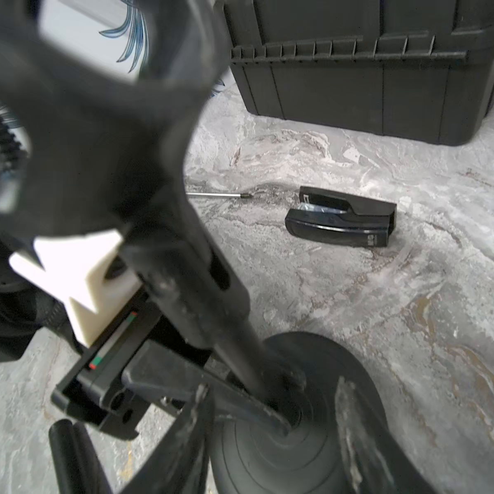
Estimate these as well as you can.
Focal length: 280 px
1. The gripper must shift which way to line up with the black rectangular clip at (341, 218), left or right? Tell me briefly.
Hmm, right.
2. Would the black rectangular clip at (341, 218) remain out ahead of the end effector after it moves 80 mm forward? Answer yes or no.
yes
